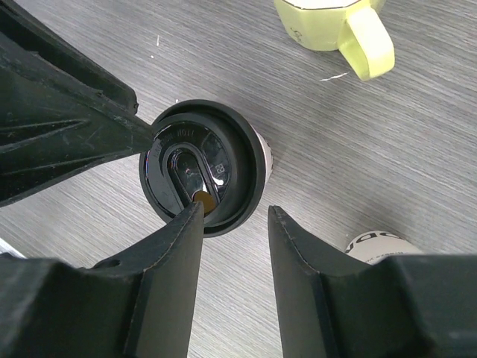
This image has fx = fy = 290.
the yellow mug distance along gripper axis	9.8cm
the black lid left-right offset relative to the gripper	left: 1.7cm
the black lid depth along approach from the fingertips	3.8cm
